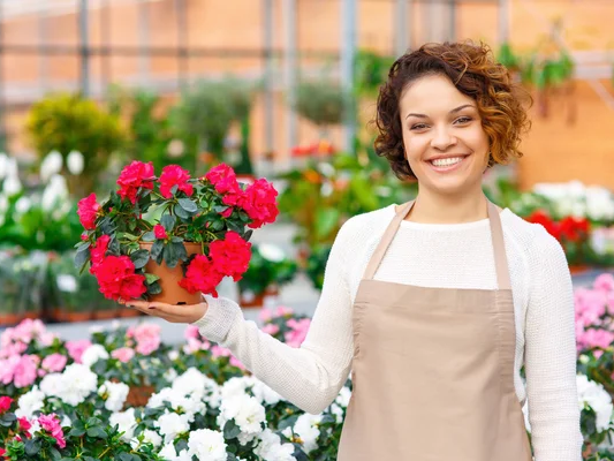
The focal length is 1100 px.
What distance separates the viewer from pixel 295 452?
2404mm

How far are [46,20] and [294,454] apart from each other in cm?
1797

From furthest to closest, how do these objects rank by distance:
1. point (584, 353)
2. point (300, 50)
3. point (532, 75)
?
point (300, 50) → point (532, 75) → point (584, 353)

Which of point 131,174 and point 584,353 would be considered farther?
point 584,353

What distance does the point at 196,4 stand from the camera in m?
17.5

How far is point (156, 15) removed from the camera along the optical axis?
17789 mm

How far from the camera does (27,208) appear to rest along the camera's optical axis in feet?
19.3

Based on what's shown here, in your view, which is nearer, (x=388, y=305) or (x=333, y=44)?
(x=388, y=305)

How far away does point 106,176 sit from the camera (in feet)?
35.9

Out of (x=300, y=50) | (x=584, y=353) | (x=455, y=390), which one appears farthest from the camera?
(x=300, y=50)

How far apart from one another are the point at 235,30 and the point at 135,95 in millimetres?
4580

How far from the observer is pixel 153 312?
169cm

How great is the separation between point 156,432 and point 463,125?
1.06m

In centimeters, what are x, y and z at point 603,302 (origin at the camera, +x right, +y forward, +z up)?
(97, 362, -24)

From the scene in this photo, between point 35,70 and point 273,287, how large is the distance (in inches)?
606

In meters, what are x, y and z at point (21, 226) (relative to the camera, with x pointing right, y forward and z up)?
(-1.48, 5.68, 0.02)

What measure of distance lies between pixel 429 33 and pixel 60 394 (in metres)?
13.9

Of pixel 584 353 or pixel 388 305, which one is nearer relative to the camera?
pixel 388 305

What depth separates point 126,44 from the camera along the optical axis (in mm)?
18798

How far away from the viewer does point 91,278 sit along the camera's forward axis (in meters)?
5.26

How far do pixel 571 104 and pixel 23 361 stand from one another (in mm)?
12215

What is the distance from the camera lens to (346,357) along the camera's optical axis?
1.80 metres

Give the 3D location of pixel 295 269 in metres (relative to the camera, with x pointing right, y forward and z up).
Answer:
(-0.06, 5.81, -0.20)
